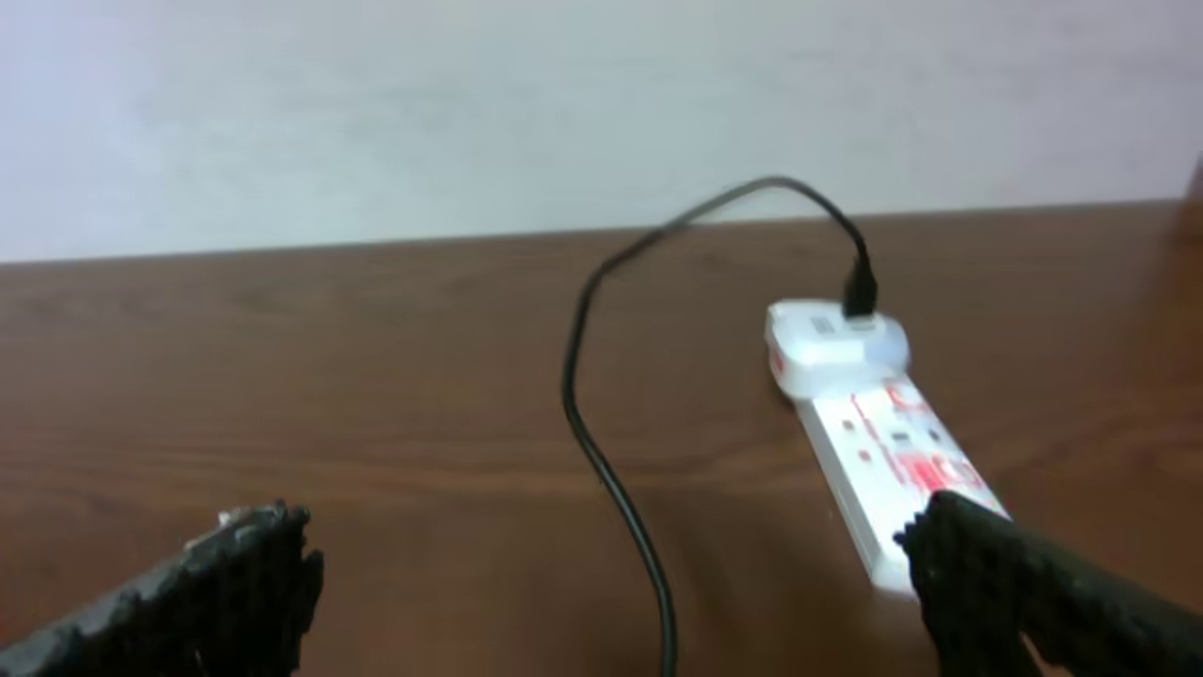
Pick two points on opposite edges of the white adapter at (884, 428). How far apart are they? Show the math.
Actual size ≈ 6.5 cm
Edges: (820, 459), (929, 408)
Size in pixels = √((929 - 820)² + (459 - 408)²) = 120 px
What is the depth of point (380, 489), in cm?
33.2
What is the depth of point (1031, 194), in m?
0.594
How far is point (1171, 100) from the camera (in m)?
0.546
